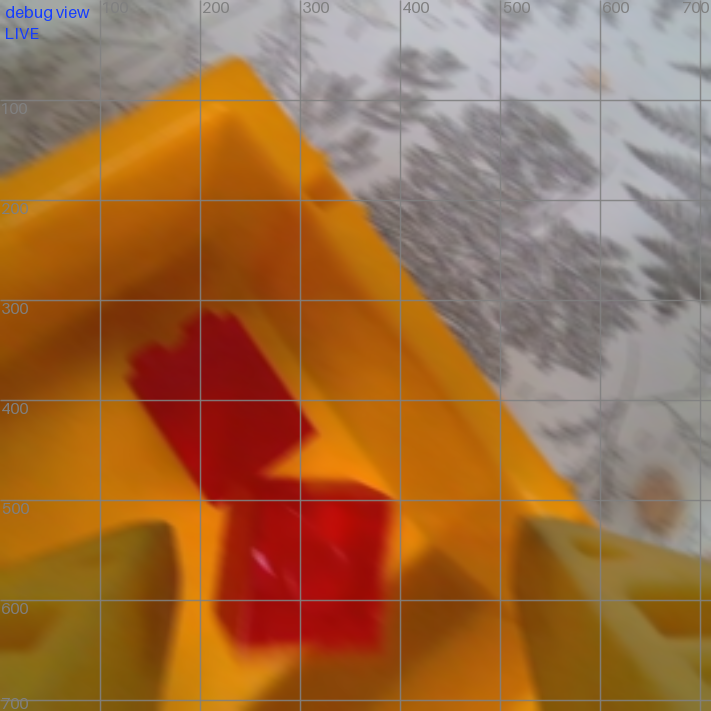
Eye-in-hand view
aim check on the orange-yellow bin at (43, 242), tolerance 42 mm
No.
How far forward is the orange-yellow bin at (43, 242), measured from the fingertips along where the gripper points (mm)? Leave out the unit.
54
